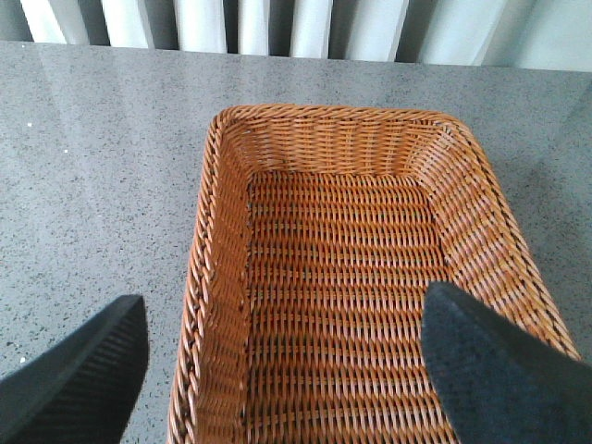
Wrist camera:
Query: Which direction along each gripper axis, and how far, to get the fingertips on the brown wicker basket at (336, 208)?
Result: Right 0.041 m / down 0.079 m / forward 0.293 m.
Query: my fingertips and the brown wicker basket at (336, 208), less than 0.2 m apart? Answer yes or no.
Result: No.
